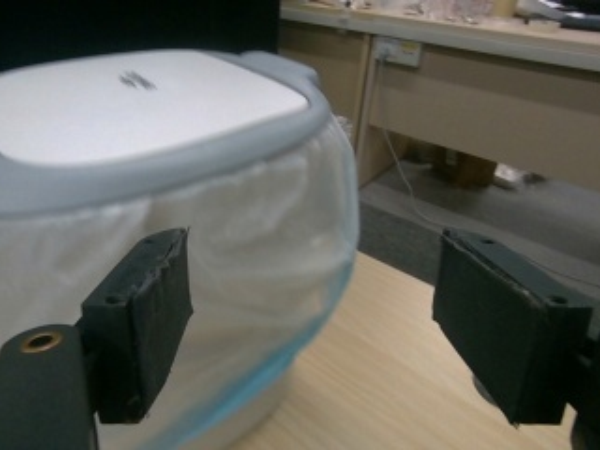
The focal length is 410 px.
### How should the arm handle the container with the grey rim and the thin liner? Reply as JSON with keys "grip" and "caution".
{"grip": "hold it by the rigid rim or body", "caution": "avoid snagging or tearing the thin liner"}

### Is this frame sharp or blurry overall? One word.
Blurry

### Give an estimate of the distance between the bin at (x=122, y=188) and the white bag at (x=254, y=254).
It's about 7.0 centimetres.

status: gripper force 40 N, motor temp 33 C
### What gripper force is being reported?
40 N

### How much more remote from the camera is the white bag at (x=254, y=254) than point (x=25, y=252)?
It's 5.5 centimetres farther away.

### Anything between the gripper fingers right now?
No, the gripper is open and empty.

